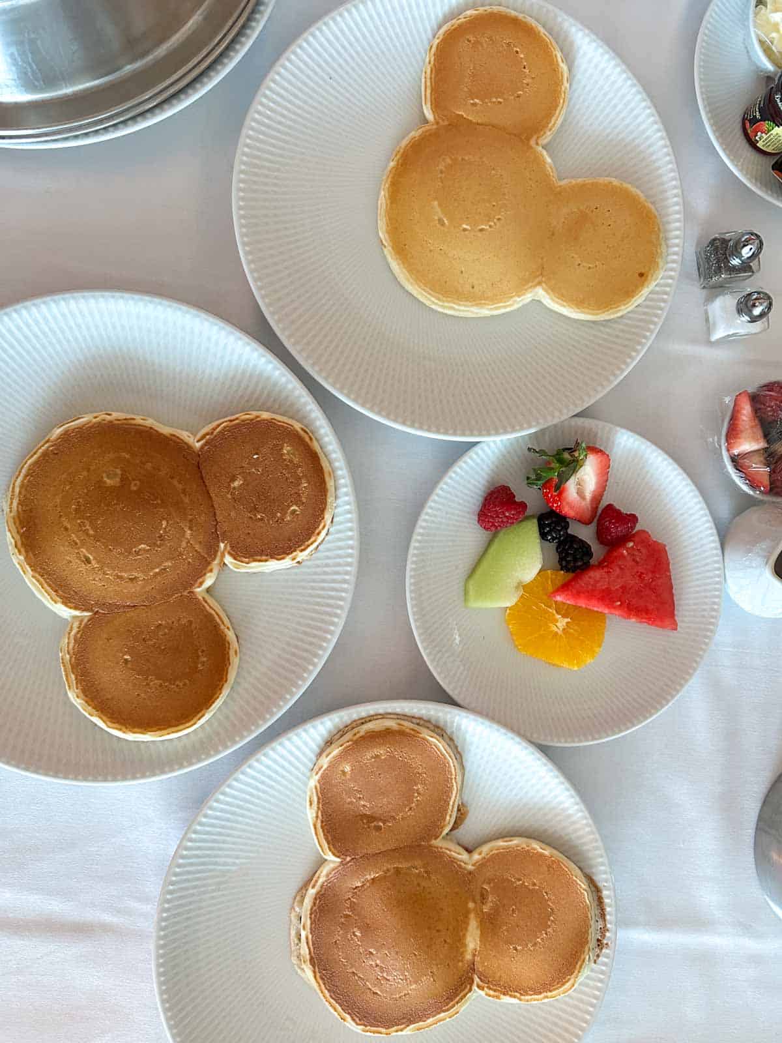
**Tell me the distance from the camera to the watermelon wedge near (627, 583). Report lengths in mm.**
554 millimeters

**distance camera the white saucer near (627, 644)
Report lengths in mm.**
569 millimeters

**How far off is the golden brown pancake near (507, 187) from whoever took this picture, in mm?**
529 millimeters

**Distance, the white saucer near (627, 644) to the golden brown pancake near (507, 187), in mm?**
268 millimeters

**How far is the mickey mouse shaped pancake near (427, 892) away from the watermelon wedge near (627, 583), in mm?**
203 millimeters

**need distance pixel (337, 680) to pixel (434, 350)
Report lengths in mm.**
194 millimeters

